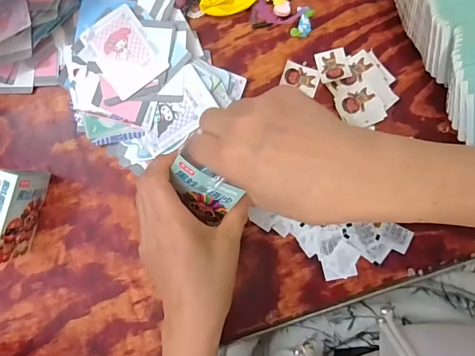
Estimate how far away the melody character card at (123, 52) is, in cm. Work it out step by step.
Endpoints: (96, 22), (145, 85)
Physical size: about 8.7 cm
Size in pixels = sqrt((145 - 96)^2 + (85 - 22)^2) = 80 px
Focal length: about 370 px
Depth = focal length * physical size / size in pixels = 370 * 8.7 / 80 = 40.2 cm
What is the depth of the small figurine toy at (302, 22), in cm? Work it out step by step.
Endpoints: (308, 7), (297, 38)
Physical size: about 3.5 cm
Size in pixels = sqrt((308 - 297)^2 + (38 - 7)^2) = 33 px
Depth = focal length * physical size / size in pixels = 370 * 3.5 / 33 = 39.2 cm
